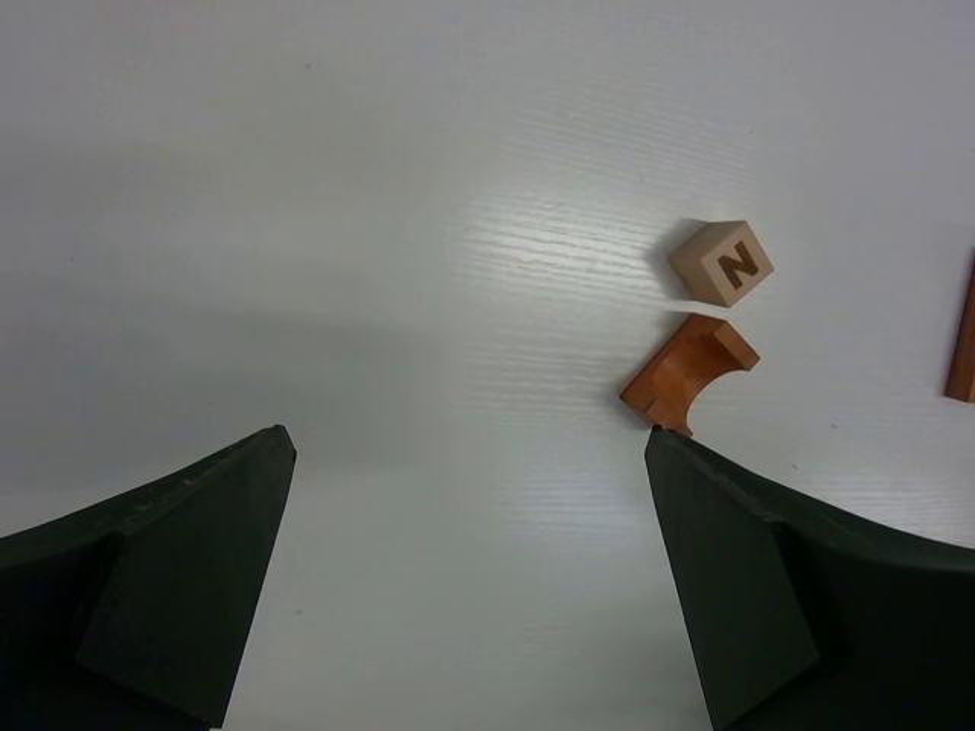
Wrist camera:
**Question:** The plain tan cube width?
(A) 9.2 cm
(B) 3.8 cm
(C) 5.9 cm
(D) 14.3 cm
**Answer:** B

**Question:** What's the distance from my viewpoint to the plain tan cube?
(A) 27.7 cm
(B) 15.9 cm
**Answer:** A

